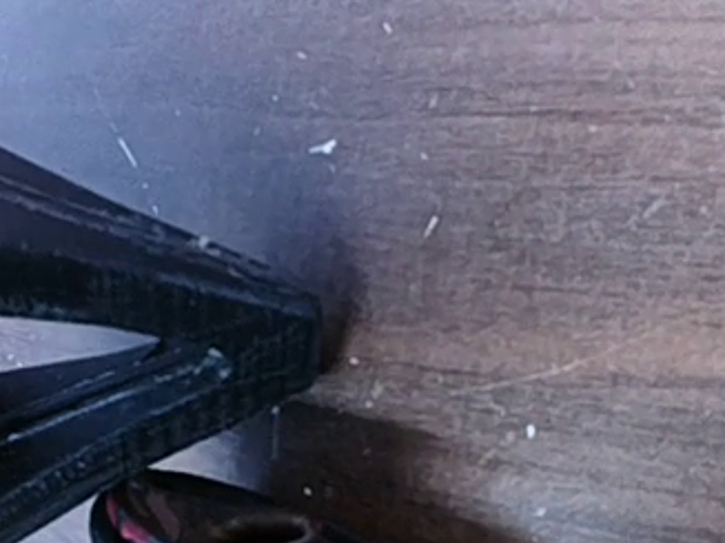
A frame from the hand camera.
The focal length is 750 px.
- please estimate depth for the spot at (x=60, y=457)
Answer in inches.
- 4.0 in
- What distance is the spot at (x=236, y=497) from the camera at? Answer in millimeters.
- 104 mm
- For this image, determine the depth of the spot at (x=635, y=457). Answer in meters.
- 0.086 m
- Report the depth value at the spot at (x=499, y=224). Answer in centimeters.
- 10.4 cm
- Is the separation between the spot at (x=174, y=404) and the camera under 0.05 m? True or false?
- False
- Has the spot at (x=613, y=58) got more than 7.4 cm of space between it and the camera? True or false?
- True
